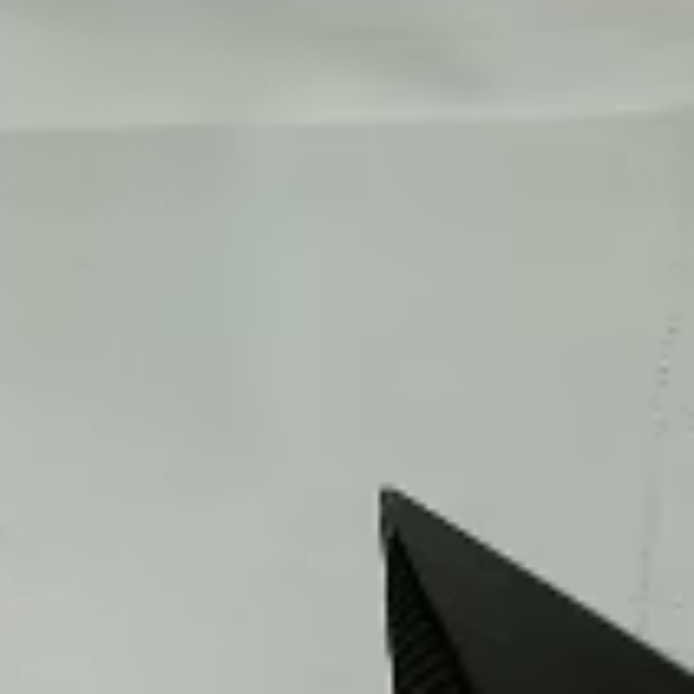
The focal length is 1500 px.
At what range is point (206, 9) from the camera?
313 mm

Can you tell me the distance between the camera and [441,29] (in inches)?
11.92

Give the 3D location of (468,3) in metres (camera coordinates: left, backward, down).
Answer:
(-0.023, -0.300, -0.067)

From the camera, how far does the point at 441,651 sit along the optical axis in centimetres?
15.4

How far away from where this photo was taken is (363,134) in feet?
1.03

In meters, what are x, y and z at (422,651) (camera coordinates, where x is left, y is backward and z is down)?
(-0.008, -0.165, 0.033)

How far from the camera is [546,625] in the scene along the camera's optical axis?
13.8 cm

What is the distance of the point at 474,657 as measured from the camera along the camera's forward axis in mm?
145

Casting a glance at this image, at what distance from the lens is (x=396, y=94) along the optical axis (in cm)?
30.9

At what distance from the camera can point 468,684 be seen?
146mm

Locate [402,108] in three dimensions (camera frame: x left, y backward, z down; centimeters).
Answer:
(-1.1, -30.9, -4.9)

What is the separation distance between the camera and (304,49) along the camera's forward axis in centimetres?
31.1
